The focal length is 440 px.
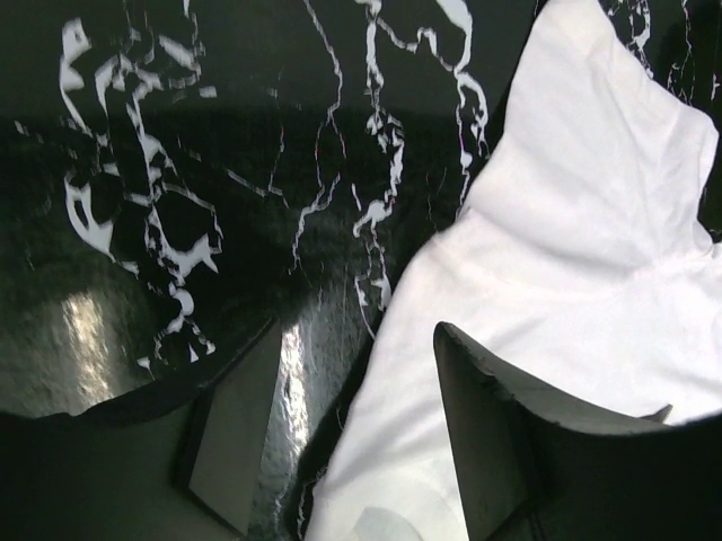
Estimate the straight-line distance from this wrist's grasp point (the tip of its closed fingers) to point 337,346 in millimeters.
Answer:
61

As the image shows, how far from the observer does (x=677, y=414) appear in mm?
336

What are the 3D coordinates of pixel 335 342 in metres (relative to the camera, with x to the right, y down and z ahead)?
(-0.013, 0.032, 0.207)

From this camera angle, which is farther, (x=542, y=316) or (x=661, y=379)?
(x=661, y=379)

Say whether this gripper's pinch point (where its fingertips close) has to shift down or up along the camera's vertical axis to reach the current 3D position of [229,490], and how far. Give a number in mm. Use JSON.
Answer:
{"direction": "down", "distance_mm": 28}

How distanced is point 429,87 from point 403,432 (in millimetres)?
170

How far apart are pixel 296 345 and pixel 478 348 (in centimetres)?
10.4

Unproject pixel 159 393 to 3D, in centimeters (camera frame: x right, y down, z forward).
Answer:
(-3.8, 2.2, 8.2)

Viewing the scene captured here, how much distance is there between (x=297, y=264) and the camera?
194mm

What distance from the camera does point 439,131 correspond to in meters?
0.213

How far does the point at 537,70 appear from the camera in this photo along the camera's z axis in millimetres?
230

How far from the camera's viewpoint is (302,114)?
185 mm

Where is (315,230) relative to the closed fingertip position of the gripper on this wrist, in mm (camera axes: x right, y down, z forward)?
(-19, -39, 45)

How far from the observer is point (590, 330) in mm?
280

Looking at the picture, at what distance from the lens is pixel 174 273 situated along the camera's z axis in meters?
0.173

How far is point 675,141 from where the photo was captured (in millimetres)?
280

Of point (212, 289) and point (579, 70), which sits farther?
point (579, 70)

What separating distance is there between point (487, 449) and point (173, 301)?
134 mm

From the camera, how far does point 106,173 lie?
0.158m

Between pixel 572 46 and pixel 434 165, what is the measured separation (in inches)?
4.19

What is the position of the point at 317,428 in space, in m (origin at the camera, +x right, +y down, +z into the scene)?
(-0.022, 0.074, 0.210)

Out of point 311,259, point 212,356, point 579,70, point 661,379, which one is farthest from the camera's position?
point 661,379

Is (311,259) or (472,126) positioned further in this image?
(472,126)

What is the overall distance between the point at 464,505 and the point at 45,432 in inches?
3.89

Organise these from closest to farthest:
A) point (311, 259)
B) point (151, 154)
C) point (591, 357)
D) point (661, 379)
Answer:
point (151, 154) → point (311, 259) → point (591, 357) → point (661, 379)

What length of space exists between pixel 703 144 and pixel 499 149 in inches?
6.67

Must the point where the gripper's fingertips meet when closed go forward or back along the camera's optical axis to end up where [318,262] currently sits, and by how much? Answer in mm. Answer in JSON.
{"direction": "forward", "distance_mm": 48}
